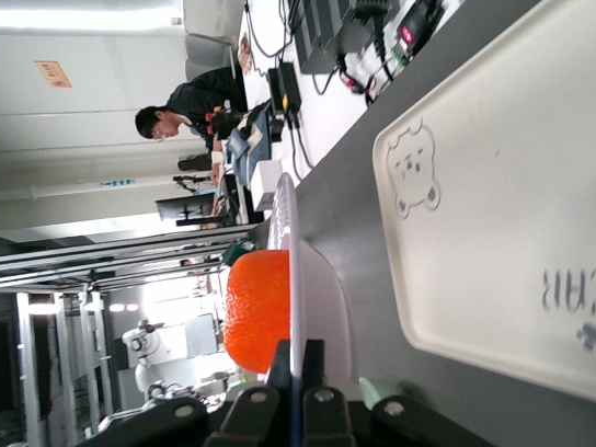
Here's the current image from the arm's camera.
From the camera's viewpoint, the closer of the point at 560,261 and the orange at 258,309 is the orange at 258,309.
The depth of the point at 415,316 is 50.4 cm.
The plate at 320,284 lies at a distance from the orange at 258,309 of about 3.5 cm.
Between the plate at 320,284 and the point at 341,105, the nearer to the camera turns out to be the plate at 320,284.
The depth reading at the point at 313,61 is 63.9 cm.
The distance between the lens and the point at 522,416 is 35.3 cm.
